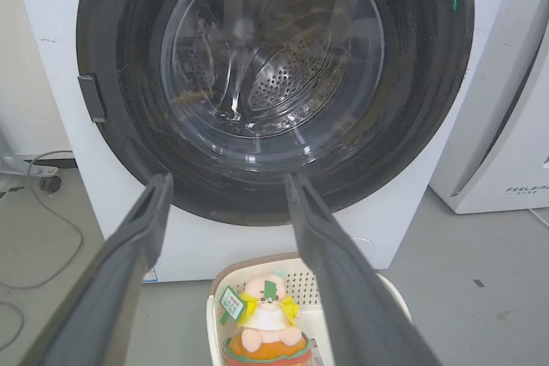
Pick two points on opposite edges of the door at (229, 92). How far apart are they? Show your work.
Physical span ~ 46.8 cm
Opposite edges: (96, 92), (455, 92)
Span in pixels = 455 - 96 = 359 px
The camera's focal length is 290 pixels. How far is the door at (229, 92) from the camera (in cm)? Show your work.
Distance = focal length * physical span / span in pixels = 290 * 46.8 / 359 = 37.8 cm
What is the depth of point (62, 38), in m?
0.35
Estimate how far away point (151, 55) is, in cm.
37.9
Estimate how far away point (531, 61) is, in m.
0.58
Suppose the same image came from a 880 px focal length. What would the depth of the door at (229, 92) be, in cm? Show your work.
Distance = focal length * physical span / span in pixels = 880 * 46.8 / 359 = 114.7 cm
